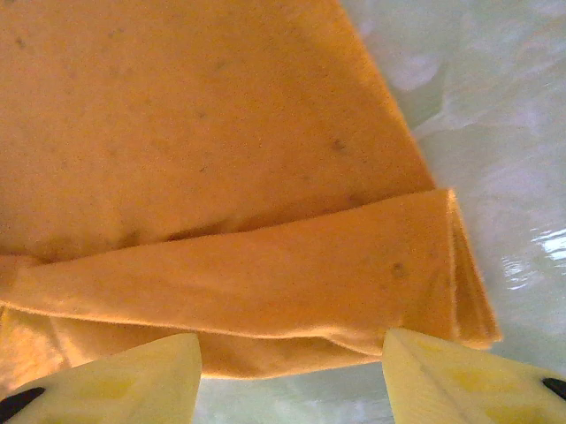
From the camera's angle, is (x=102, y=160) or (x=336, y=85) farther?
(x=102, y=160)

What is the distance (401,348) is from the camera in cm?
7.9

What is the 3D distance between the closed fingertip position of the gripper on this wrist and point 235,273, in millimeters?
42

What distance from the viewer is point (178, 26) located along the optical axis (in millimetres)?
113

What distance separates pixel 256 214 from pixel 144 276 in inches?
2.21

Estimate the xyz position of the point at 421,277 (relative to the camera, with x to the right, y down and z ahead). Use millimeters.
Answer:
(43, 21, 109)

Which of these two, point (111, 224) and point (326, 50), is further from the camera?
point (111, 224)

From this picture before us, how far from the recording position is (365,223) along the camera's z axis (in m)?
0.112

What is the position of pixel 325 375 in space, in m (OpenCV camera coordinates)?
(0.017, 0.069, 0.145)

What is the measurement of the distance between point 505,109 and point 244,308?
10.4cm

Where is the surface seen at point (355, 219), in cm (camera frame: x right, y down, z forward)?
(2.3, 0.2, 11.3)

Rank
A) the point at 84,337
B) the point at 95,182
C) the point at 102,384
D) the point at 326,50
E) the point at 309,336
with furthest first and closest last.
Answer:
1. the point at 84,337
2. the point at 95,182
3. the point at 309,336
4. the point at 326,50
5. the point at 102,384

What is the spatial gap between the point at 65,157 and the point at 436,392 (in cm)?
16.1

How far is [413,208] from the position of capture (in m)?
0.106

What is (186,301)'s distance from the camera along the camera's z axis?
135 millimetres

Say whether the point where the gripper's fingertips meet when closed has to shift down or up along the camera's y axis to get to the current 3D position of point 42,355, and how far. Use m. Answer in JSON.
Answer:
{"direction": "down", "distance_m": 0.044}

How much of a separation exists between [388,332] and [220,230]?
0.074 meters

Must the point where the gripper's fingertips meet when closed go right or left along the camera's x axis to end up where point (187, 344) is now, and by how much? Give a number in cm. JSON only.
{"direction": "left", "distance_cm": 2.6}

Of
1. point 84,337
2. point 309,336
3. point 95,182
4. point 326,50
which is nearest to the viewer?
point 326,50

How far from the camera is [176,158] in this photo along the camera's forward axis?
130mm

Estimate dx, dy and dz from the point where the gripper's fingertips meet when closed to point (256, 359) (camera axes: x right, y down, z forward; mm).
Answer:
(-14, 25, 49)

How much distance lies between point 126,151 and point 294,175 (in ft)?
0.230

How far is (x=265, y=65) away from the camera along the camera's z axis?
0.108 metres

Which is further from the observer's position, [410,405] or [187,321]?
[187,321]

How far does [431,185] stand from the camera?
105 millimetres

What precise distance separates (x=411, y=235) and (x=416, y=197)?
12 mm

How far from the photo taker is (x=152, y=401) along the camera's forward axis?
6.4 cm
